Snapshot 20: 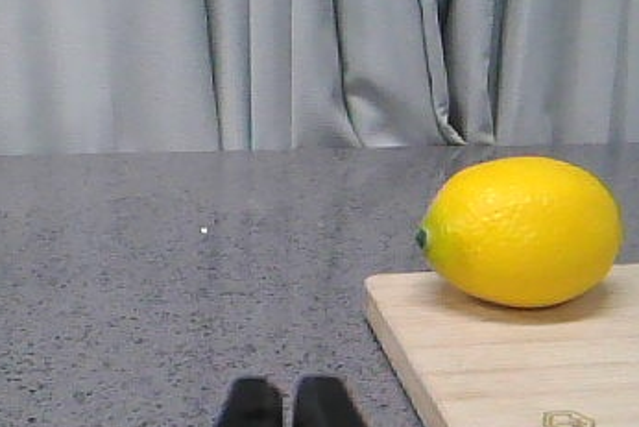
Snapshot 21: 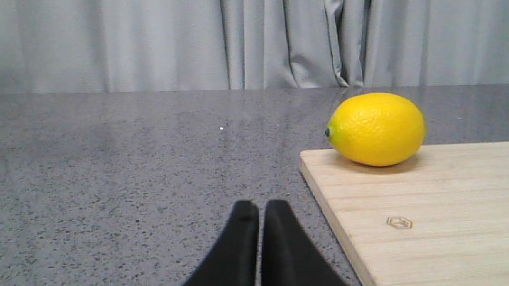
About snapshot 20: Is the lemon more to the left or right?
Right.
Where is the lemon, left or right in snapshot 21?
Right.
